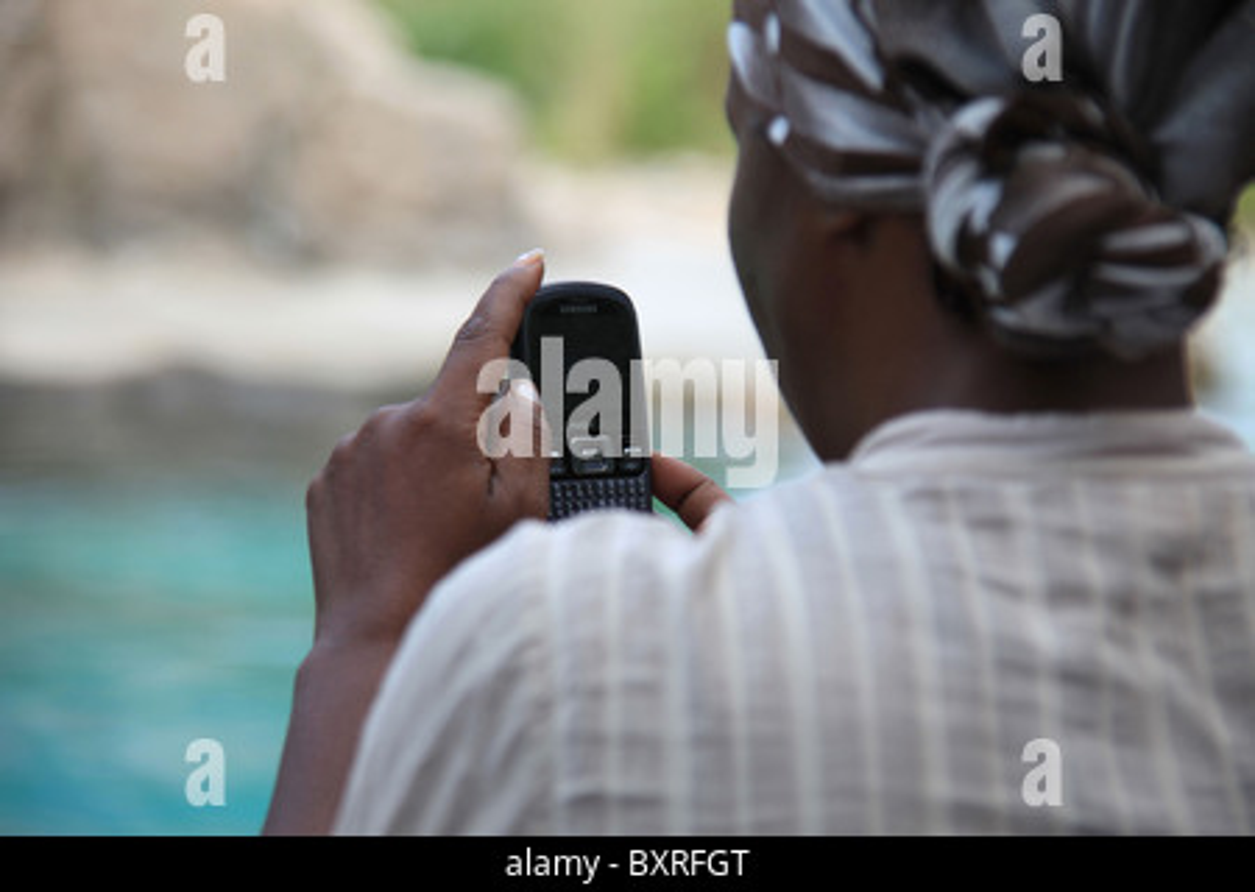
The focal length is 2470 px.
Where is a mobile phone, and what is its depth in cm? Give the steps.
Location: (589, 397)
Endpoints: (570, 282), (606, 505)
Span in the image = √((606 - 570)² + (505 - 282)²) = 226 px
Actual span ≈ 10.2 cm
Depth = focal length · actual span / span in the image = 2470 · 10.2 / 226 = 111.5 cm
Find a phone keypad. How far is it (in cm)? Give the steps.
Location: (598, 494)
Endpoints: (550, 500), (648, 489)
Span in the image = √((648 - 550)² + (500 - 489)²) = 99 px
Actual span ≈ 4.4 cm
Depth = focal length · actual span / span in the image = 2470 · 4.4 / 99 = 109.8 cm
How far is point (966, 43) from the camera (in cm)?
88.9
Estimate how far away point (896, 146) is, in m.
0.892
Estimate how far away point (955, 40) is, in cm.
88.6
